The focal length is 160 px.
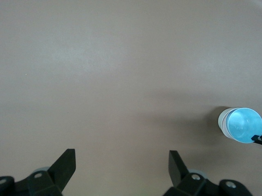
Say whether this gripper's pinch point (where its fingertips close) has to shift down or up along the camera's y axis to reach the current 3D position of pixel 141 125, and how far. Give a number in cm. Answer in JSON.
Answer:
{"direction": "down", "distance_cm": 3.8}

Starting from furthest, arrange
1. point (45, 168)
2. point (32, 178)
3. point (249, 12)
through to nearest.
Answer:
point (45, 168)
point (249, 12)
point (32, 178)

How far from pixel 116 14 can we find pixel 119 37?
7.6 centimetres

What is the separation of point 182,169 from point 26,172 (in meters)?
0.76

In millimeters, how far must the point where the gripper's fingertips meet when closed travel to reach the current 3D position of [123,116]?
446

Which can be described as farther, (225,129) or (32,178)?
(225,129)

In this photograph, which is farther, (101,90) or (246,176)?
(246,176)

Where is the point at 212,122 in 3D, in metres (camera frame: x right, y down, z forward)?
(0.314, 0.088, 0.613)

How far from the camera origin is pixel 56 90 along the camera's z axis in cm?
59.4

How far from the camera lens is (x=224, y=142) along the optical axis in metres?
0.62

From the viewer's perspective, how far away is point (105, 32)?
0.56 m

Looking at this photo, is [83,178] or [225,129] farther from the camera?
[83,178]

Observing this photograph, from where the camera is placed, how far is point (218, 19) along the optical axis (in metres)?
0.55

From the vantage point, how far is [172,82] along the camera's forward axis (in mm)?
590

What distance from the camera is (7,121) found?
614mm

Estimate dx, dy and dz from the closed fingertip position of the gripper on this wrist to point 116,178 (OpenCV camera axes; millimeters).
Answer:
(-53, 264, 486)

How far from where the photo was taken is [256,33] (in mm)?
561

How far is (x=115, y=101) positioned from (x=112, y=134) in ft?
0.42

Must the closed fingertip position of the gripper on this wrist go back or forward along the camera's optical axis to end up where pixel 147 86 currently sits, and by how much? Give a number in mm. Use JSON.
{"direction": "forward", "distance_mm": 428}

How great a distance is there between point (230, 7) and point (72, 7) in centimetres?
55.2

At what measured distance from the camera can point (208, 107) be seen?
604mm

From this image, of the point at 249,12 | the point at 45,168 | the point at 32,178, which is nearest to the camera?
the point at 32,178

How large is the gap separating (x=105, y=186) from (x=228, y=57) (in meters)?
0.70

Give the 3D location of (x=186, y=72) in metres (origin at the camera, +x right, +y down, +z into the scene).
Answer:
(0.198, -0.102, 0.584)

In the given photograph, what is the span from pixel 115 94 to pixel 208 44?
0.38 meters

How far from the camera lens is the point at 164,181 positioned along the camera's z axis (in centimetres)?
64.9

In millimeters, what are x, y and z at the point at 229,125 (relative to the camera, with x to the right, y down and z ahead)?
(362, 96, 583)
